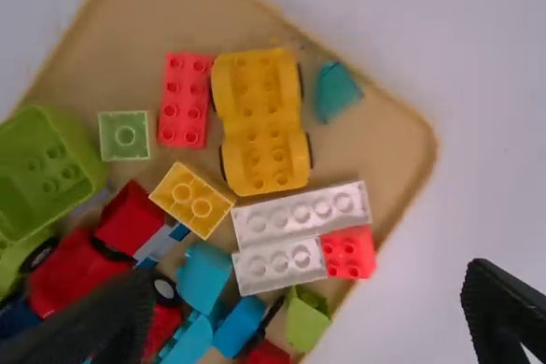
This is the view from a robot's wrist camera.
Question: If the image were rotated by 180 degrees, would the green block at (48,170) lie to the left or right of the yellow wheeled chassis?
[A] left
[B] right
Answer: [B] right

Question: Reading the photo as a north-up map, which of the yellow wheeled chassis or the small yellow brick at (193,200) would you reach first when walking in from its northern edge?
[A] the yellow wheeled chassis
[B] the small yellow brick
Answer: [A] the yellow wheeled chassis

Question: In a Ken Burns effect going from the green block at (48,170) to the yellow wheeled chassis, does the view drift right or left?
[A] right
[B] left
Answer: [A] right

